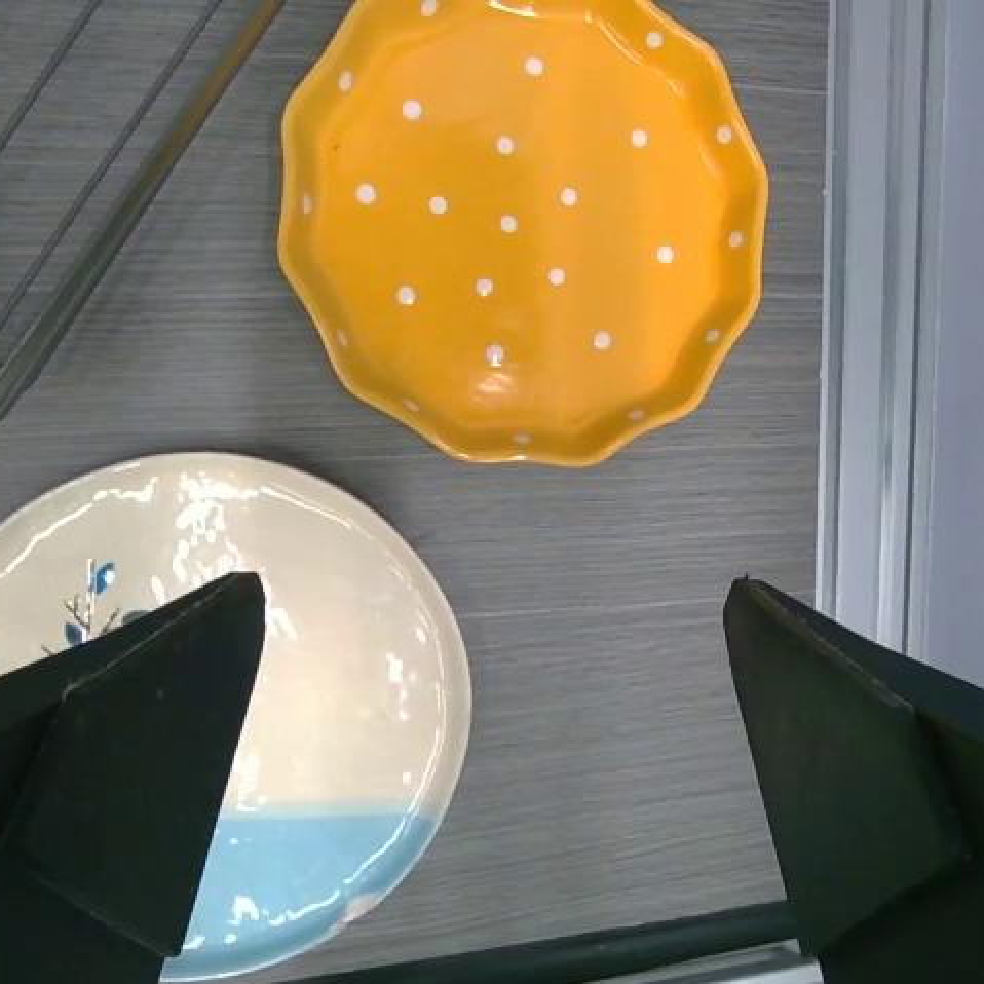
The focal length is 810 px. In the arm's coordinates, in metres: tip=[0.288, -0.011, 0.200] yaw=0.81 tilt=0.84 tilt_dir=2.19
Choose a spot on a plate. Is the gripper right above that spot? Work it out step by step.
Plate: at (526, 183)
Going straight down, the gripper lands at: (400, 510)
Error right in the image ~ 0.049 m
Error up in the image ~ 0.132 m
Image right, in the arm's axes = (cos(yaw), sin(yaw)) = (cos(0.81), sin(0.81)) = (0.689, 0.724)
Image up, in the arm's axes = (-sin(yaw), cos(yaw)) = (-0.724, 0.689)
Move = error right * image right + error up * image up = 0.049 * (0.689, 0.724) + 0.132 * (-0.724, 0.689) = (-0.062, 0.126) m
Target = tip + move = (0.288, -0.011) + (-0.062, 0.126) = (0.226, 0.115) m
Length of the move = sqrt((-0.062)**2 + 0.126**2) = 0.140 m
Lined up (within 0.02 m)? 0.140 >= 0.02, so no
